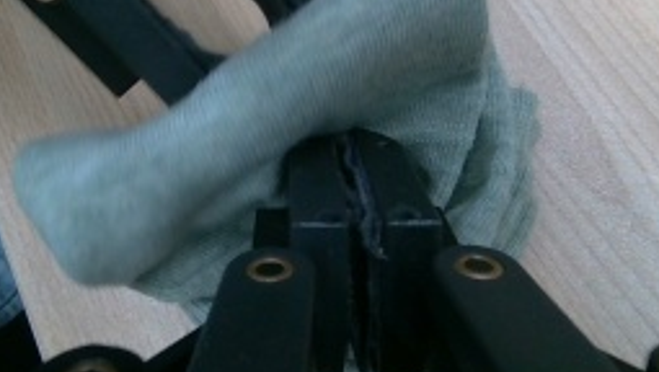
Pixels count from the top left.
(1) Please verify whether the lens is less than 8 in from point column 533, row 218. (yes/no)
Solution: yes
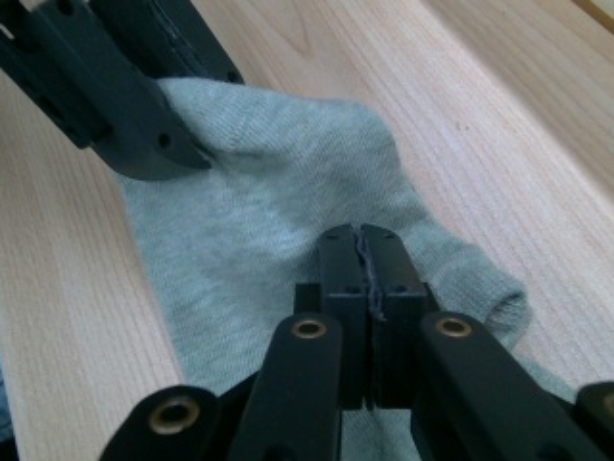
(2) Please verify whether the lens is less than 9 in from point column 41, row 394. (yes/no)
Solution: yes
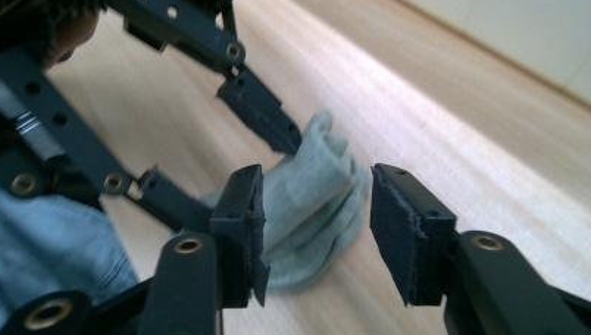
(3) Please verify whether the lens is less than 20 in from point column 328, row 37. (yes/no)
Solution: yes
